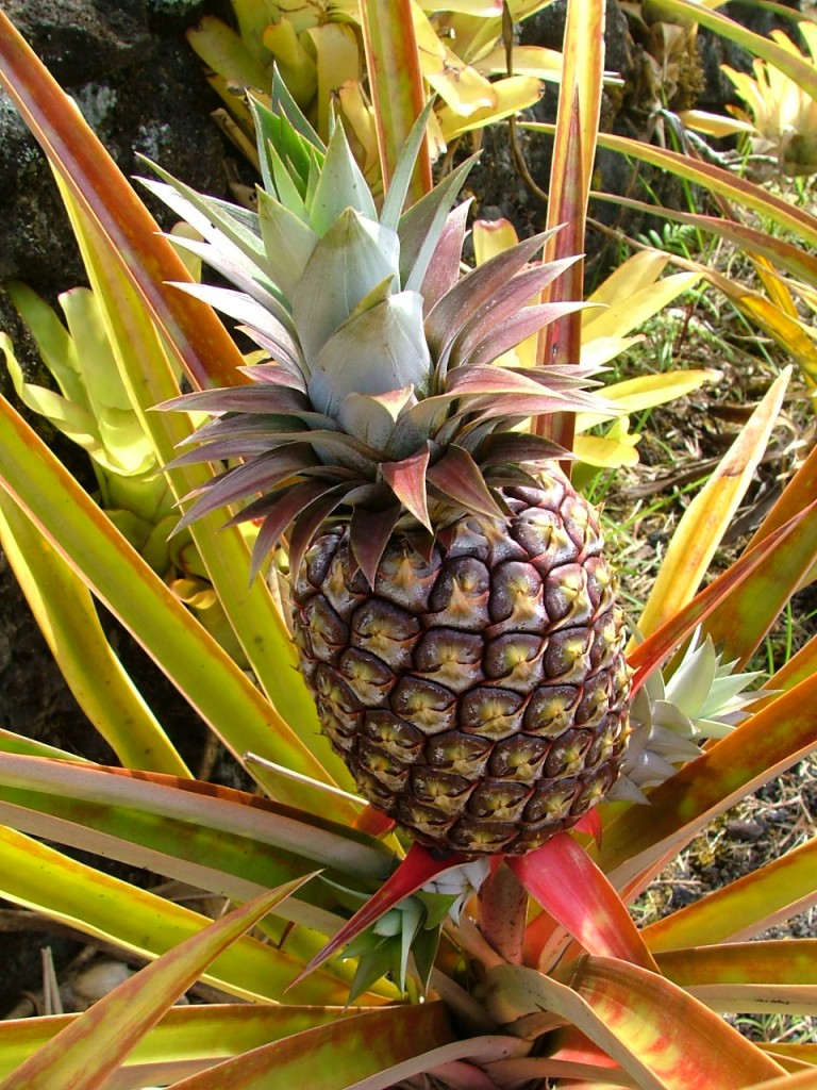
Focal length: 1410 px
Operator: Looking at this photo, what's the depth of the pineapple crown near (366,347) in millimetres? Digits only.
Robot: 441
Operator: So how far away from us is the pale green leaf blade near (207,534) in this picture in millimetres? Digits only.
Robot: 585
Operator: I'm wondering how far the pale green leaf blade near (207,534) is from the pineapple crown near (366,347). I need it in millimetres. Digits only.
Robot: 170
